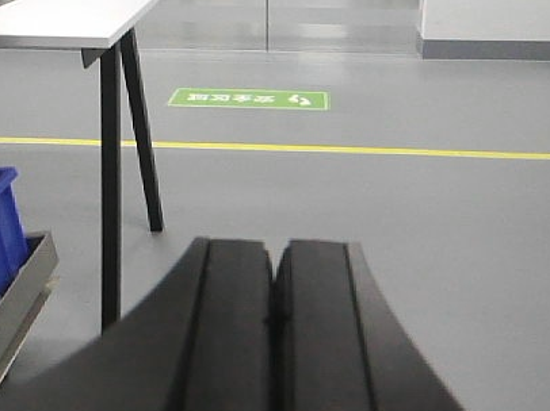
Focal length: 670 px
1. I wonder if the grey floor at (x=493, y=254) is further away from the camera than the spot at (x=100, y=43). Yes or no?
Yes
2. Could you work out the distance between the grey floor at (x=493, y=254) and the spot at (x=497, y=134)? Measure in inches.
Looks like 37.5 inches.
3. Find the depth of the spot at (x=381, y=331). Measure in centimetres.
Roughly 9.6 centimetres.
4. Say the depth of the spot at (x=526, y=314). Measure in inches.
Somewhere near 64.4 inches.
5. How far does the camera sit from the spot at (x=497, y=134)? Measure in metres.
About 2.676 metres.
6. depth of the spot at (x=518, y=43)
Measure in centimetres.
Its depth is about 366.1 centimetres.
